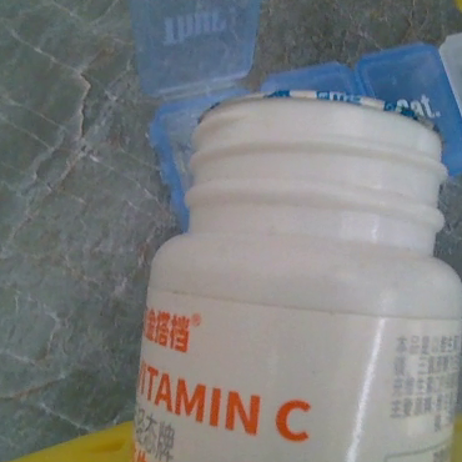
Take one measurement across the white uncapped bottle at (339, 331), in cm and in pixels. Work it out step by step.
True size: about 4.3 cm
Opposite edges: (145, 314), (460, 343)
Apparent size = sqrt((460 - 145)^2 + (343 - 314)^2) = 316 px
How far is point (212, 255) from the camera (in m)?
0.059
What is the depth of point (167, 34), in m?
0.144
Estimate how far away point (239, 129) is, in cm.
6.2
